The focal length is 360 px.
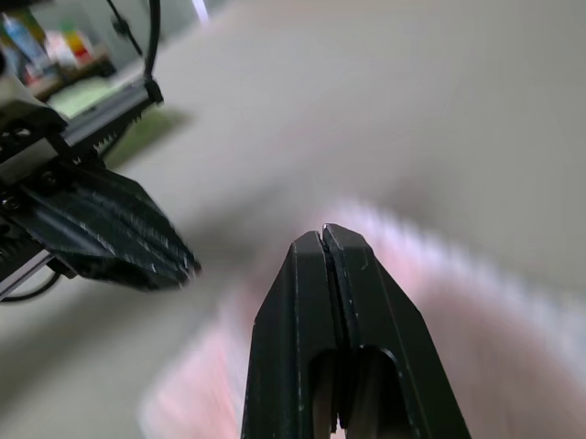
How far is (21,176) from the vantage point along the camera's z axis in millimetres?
120

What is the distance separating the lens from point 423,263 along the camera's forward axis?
0.18 m

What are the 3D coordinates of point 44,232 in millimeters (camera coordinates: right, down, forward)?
(-78, 5, 115)

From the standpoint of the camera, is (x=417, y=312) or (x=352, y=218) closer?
(x=417, y=312)

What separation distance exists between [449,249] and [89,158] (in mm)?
169

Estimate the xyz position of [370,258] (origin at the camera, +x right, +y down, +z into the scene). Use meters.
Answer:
(0.017, 0.008, 0.076)

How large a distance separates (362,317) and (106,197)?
97 millimetres

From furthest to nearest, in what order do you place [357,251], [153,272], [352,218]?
[352,218]
[153,272]
[357,251]

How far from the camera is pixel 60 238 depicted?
4.44 inches

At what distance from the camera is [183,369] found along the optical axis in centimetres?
17.8

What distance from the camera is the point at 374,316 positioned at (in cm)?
6.3

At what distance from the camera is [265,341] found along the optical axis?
0.06 meters

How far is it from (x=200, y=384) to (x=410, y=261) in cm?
11.9

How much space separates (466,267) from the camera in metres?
0.17

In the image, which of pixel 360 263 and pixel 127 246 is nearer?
pixel 360 263

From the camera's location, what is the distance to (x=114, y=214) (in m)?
0.12

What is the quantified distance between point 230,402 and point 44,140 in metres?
0.13

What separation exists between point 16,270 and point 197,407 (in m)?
0.10

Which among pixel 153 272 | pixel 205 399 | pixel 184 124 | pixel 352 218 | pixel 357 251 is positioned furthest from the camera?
pixel 184 124

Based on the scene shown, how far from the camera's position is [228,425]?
0.503 ft

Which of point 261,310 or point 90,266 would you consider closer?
point 261,310

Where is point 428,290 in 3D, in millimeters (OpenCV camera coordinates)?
(66, 34, 170)
